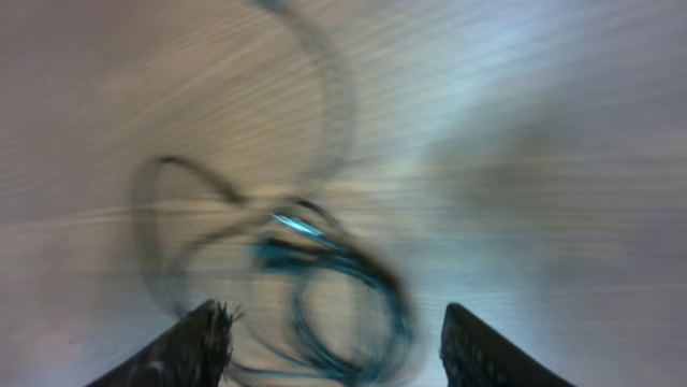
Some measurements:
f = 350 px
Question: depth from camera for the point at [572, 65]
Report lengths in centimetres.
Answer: 18.5 centimetres

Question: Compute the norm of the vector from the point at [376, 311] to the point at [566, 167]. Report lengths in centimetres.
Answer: 16.3 centimetres

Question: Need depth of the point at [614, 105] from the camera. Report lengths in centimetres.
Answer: 18.2 centimetres

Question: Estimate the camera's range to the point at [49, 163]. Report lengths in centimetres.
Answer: 39.4 centimetres

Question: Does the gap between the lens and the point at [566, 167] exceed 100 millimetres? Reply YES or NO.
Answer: YES

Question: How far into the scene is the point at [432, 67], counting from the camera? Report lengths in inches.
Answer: 8.4 inches

